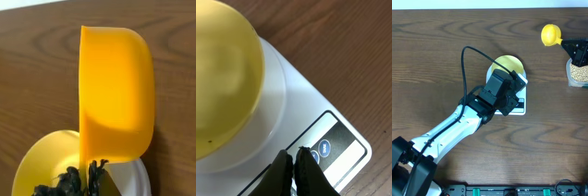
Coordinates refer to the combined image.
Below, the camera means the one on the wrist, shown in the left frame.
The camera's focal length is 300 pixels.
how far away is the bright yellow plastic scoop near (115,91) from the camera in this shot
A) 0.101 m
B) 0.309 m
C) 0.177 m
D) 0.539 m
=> A) 0.101 m
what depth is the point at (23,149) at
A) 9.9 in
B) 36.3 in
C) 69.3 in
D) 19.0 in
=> D) 19.0 in
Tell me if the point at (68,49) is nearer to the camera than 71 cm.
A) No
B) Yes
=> B) Yes
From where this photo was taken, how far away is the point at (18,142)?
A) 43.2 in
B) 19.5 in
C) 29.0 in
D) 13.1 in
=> B) 19.5 in
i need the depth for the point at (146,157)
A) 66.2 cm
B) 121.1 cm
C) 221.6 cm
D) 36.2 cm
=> D) 36.2 cm
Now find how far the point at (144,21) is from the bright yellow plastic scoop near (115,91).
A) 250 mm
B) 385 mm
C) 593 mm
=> B) 385 mm
